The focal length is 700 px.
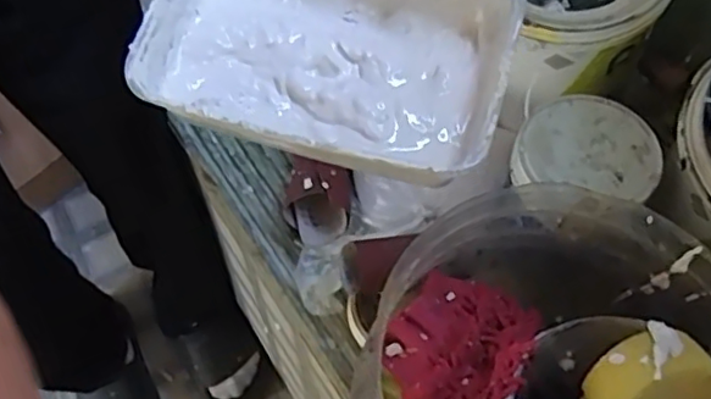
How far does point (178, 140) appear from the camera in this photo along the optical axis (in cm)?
71.3

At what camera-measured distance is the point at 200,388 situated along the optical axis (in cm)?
111.7

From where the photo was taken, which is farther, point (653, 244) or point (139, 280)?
point (139, 280)

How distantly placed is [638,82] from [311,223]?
37.1cm

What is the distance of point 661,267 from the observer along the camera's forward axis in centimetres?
46.9

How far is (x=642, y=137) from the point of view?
0.53 metres

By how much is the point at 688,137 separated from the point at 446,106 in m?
0.24

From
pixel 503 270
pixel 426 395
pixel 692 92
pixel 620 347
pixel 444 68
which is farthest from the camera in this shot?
pixel 503 270

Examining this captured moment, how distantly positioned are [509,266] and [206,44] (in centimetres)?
32.6

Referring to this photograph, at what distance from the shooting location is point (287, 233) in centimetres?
67.3

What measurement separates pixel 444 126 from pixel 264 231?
0.37 meters

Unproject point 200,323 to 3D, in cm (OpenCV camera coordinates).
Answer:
(-23.9, 19.1, 108.9)

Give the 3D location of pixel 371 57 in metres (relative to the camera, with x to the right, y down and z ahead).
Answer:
(0.008, -0.071, 0.348)

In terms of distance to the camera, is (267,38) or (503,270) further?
(503,270)

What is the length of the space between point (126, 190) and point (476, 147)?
1.676ft

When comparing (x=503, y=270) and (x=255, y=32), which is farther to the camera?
(x=503, y=270)

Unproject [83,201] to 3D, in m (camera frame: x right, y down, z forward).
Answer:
(-0.489, 0.004, 1.253)

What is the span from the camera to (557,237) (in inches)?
19.75

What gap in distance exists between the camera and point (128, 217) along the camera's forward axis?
78.1 cm

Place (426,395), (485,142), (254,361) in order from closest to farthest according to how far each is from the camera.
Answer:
(485,142) < (426,395) < (254,361)

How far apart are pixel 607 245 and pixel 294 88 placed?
263 millimetres

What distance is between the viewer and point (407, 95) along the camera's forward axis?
1.109 ft

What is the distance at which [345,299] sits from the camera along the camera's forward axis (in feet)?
2.06
